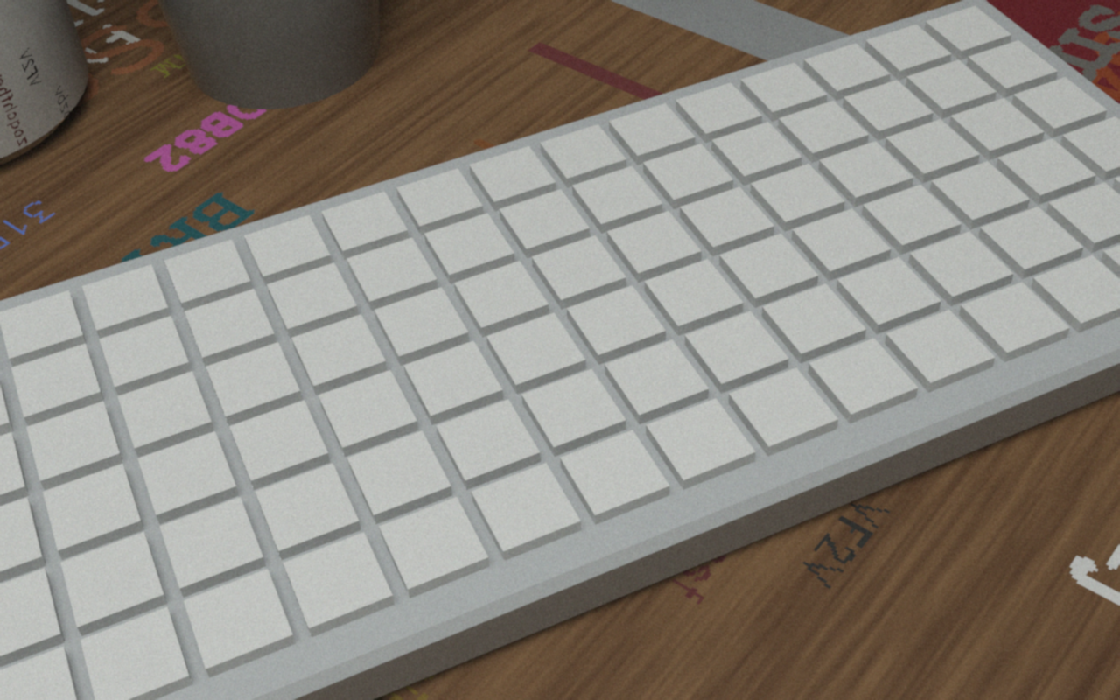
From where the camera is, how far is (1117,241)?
1.048ft

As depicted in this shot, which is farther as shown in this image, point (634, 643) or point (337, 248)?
point (337, 248)

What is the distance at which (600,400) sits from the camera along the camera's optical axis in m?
0.29

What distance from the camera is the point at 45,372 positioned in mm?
302

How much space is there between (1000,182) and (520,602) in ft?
0.52

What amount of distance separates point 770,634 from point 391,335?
102 millimetres

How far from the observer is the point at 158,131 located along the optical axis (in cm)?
39.0

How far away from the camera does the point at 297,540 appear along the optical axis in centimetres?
26.7

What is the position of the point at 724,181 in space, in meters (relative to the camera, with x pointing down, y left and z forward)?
(-0.040, -0.039, 0.337)

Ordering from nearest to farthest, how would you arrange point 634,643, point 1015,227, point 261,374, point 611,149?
point 634,643 → point 261,374 → point 1015,227 → point 611,149

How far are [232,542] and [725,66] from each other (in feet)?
0.68

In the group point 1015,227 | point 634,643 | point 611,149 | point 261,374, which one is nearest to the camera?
point 634,643

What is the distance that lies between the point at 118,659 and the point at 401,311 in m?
0.10

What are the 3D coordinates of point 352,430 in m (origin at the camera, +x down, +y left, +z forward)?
(0.016, 0.042, 0.286)

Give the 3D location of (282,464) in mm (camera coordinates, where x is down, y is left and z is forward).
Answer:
(23, 55, 281)

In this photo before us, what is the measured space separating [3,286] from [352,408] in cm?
11.3

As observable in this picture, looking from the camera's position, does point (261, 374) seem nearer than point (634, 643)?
No

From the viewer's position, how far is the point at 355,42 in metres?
0.39

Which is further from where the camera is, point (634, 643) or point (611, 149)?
point (611, 149)

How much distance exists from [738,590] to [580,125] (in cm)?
13.7

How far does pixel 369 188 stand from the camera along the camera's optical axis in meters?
0.35

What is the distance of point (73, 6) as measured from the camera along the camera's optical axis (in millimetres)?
437

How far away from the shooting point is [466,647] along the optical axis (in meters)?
0.26
